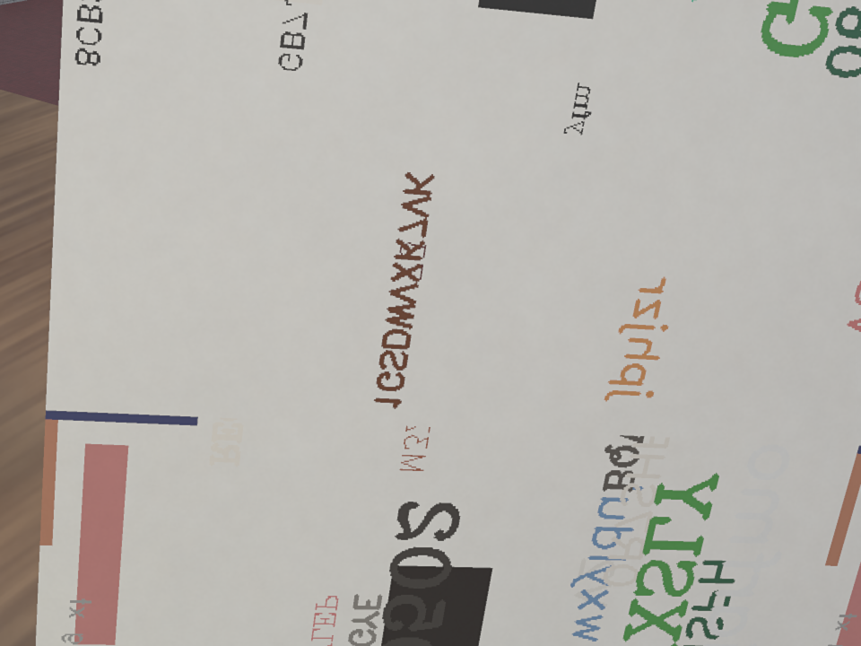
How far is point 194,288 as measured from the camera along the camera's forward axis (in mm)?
212

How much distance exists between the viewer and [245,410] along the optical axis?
0.222 metres

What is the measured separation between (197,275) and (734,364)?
81 millimetres

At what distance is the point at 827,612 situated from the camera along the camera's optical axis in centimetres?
25.5

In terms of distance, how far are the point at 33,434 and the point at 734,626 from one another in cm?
23.8

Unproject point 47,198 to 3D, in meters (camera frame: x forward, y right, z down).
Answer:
(0.593, -0.146, -0.047)

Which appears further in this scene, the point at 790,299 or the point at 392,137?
the point at 790,299

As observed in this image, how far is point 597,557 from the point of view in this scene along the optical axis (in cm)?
24.3

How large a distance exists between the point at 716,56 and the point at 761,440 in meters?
0.062

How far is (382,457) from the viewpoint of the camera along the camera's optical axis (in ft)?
0.750

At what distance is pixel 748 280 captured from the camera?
0.226 m

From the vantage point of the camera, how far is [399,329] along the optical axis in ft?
0.723

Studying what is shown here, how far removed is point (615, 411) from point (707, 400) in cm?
1.4

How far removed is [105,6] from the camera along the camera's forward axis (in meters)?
0.194

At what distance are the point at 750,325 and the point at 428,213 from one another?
5.3 cm

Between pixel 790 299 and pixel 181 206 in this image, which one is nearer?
pixel 181 206

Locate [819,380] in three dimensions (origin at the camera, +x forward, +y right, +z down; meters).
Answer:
(0.236, 0.059, 0.009)

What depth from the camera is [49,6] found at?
4108 millimetres

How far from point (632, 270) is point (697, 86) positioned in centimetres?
2.8

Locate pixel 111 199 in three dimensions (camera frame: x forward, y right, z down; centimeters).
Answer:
(20.5, -4.2, -1.6)
